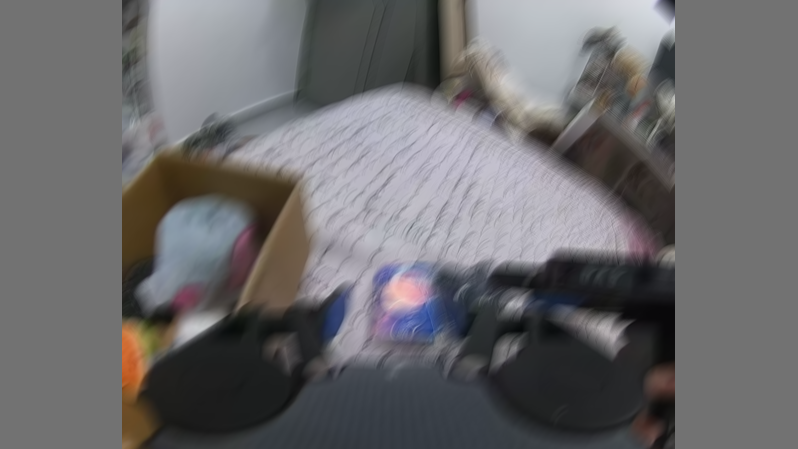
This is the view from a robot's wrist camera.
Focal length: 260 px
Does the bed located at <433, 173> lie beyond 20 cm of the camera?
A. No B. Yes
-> B.
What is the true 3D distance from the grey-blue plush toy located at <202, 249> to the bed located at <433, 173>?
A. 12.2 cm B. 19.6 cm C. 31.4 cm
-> C.
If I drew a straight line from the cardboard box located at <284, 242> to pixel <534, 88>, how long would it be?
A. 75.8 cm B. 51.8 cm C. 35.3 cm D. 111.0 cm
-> D.
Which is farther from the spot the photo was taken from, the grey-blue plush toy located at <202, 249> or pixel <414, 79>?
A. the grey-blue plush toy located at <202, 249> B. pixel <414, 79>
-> B.
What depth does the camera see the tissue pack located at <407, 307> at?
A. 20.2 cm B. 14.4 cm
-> A.
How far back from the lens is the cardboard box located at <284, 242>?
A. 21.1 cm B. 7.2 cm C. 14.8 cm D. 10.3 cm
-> C.
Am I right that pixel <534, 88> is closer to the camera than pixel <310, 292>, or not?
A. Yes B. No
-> B.
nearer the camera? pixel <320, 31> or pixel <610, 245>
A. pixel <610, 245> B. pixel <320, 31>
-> A.
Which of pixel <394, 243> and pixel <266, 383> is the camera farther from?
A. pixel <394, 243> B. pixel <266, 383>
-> A.
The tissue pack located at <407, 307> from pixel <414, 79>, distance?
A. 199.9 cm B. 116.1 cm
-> B.
